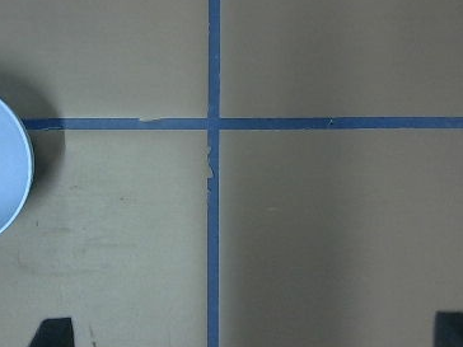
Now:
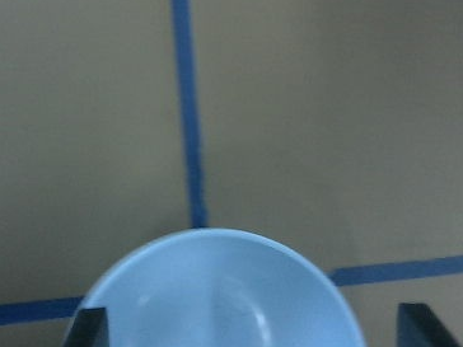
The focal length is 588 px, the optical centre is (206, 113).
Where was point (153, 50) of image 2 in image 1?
out of view
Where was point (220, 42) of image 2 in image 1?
out of view
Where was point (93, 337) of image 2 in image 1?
on the gripper
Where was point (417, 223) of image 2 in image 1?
out of view
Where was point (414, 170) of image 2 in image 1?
out of view
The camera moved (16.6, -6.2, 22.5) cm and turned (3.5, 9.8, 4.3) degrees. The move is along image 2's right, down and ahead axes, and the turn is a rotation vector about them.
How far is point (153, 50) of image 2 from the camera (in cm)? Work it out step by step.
Match in image 1: out of view, so can't triangulate
Depth by eye ≈ 32.0 cm
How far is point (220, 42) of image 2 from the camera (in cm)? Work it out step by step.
Match in image 1: out of view, so can't triangulate
Depth by eye ≈ 32.6 cm
